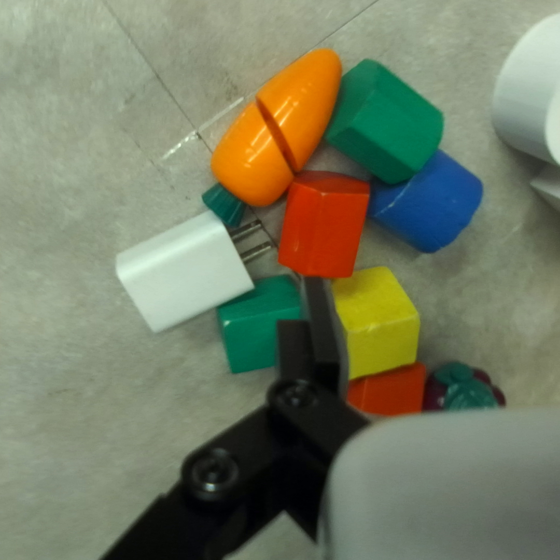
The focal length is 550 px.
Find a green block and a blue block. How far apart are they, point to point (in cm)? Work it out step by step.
Green block: pixel (259, 326), depth ≈ 26.1 cm
Blue block: pixel (430, 203), depth ≈ 25.2 cm
Gap in the image plane ≈ 9.6 cm
Depth gap = 26.1 - 25.2 = 0.9 cm
Straight-line distance = √(gap in the image plane² + depth gap²) = √(9.6² + 0.9²) = 9.6 cm
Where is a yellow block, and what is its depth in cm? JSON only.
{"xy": [377, 322], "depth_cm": 27.0}
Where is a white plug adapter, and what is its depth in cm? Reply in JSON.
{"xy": [183, 272], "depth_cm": 24.9}
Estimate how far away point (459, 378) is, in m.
0.31
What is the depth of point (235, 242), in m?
0.28
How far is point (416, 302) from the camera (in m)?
0.32
